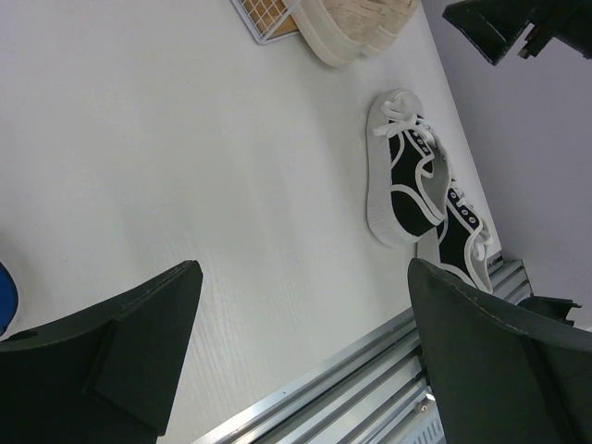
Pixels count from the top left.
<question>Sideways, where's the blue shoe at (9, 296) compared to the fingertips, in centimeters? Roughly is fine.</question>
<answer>Looks like 17 cm to the left.</answer>
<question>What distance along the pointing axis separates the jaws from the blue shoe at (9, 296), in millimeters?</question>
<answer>18 mm along the approach axis.</answer>
